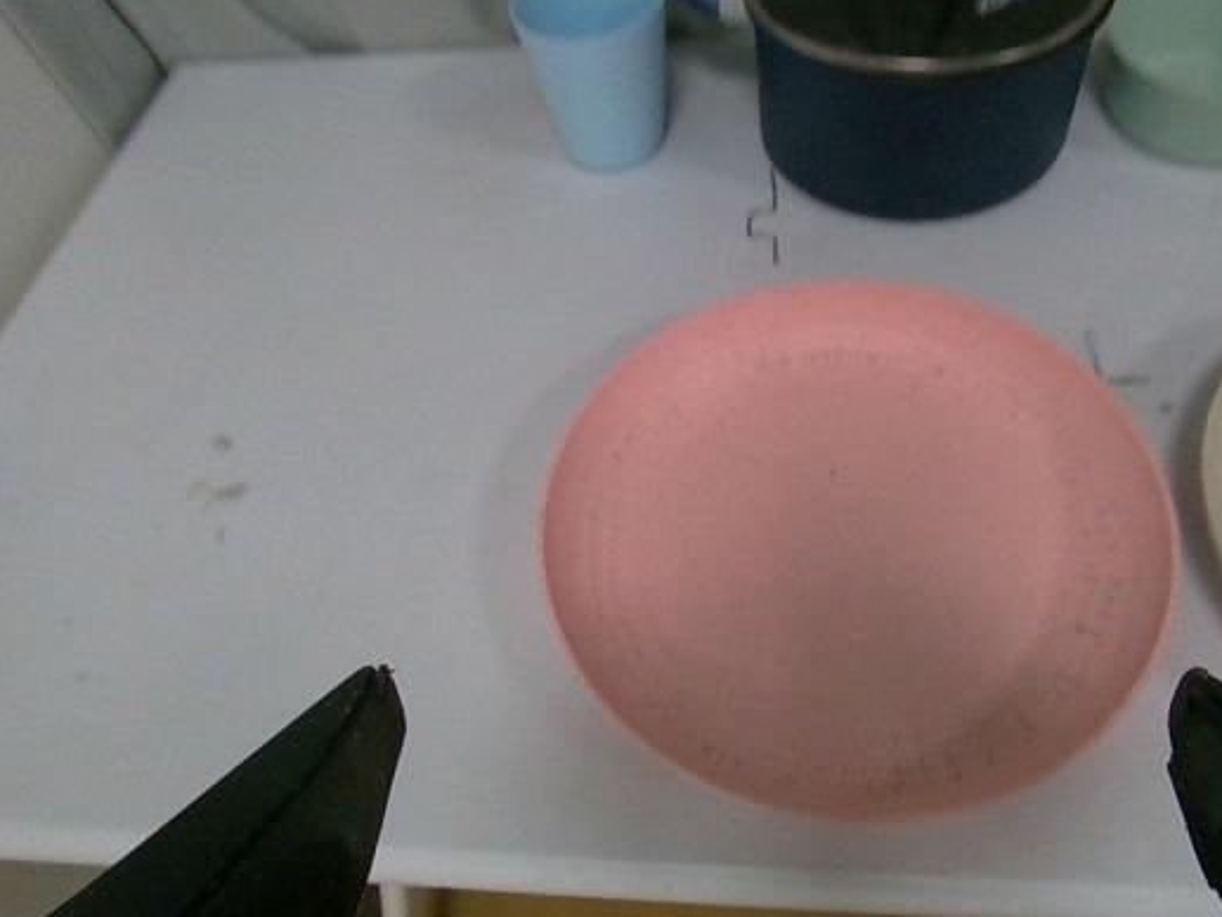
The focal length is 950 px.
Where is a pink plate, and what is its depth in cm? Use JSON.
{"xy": [856, 540], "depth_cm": 36.7}
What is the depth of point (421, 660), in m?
0.360
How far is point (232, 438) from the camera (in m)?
0.435
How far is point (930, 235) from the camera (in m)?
0.466
